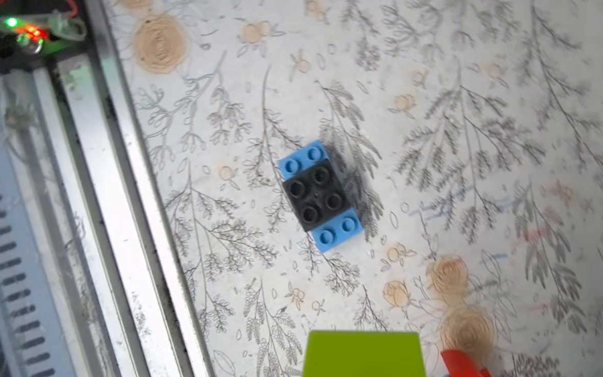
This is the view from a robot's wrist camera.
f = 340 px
- camera range to point (256, 360): 24.6 centimeters
- camera-to-point (460, 281) distance: 22.3 centimeters
- range to point (425, 257): 22.9 centimeters
- camera depth of point (366, 59): 24.4 centimeters
- depth of point (132, 237): 26.6 centimeters
